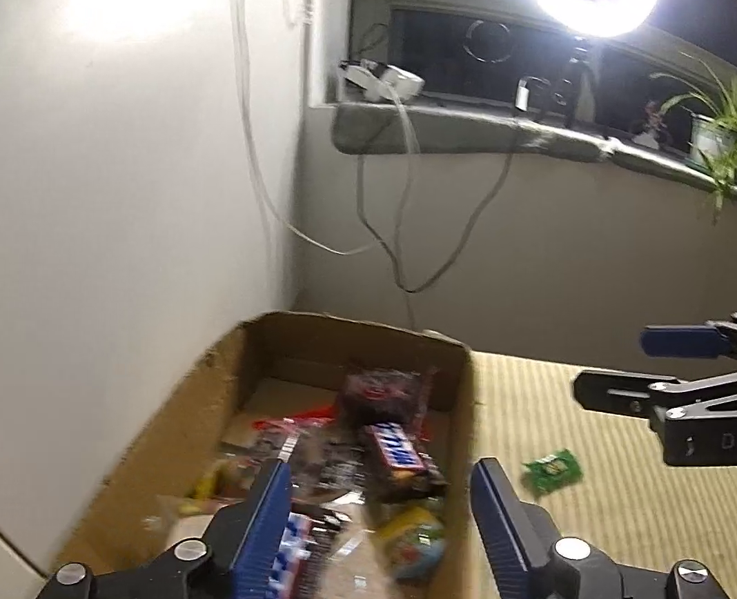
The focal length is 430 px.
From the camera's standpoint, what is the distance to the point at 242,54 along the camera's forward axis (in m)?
0.374

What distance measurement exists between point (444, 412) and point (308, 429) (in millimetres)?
113

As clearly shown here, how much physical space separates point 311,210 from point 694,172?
0.663 meters

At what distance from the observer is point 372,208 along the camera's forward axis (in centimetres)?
66.0

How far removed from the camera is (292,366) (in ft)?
1.074

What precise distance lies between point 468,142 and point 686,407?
1.826ft

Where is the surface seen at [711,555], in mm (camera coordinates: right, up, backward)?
(243, -169, -182)

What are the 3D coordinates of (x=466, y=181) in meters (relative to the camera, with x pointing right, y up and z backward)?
(0.148, 0.184, -0.622)

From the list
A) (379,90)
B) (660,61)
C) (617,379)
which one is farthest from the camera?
(660,61)

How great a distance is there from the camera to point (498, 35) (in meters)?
1.164

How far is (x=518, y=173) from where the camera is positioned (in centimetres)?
60.5

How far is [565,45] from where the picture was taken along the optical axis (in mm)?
1113

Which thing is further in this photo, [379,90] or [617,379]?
[379,90]

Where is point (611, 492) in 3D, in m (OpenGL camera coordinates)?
(0.173, -0.131, -0.241)

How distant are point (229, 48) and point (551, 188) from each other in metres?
0.497

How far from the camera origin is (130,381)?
269 millimetres

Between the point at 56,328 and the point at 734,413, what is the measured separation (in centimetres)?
31.0

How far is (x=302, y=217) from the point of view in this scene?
0.684m

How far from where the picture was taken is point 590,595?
5.3 cm

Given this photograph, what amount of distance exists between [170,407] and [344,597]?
0.144 meters

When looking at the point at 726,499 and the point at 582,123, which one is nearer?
the point at 726,499

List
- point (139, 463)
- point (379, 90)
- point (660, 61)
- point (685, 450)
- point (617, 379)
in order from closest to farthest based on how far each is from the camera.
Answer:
point (685, 450) < point (617, 379) < point (139, 463) < point (379, 90) < point (660, 61)

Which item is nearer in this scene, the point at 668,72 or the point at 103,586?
the point at 103,586
